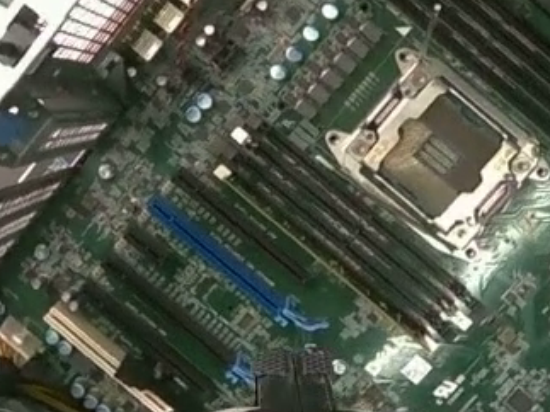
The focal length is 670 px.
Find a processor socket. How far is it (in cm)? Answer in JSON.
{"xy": [433, 152], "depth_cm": 35.1}
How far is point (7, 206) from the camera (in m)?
0.293
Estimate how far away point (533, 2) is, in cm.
34.4
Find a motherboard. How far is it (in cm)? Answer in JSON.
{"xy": [361, 157], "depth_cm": 35.0}
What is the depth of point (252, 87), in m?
0.356
